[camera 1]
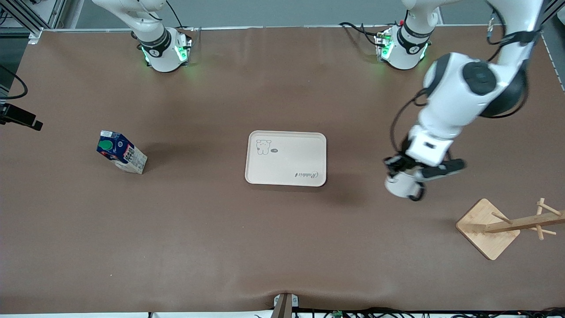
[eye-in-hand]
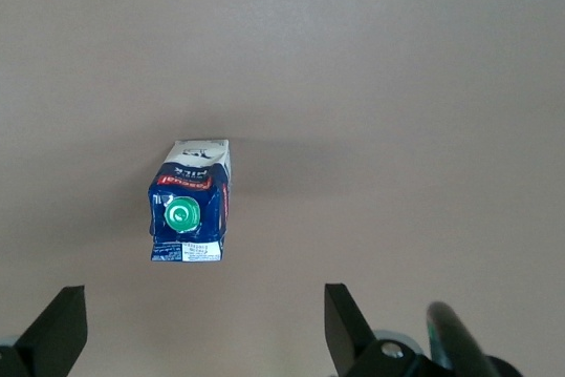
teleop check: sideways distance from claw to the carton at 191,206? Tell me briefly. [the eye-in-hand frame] 1.0 in left to line up with the carton at 191,206.
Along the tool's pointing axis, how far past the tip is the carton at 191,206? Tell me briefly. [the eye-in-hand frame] Approx. 8.4 in.
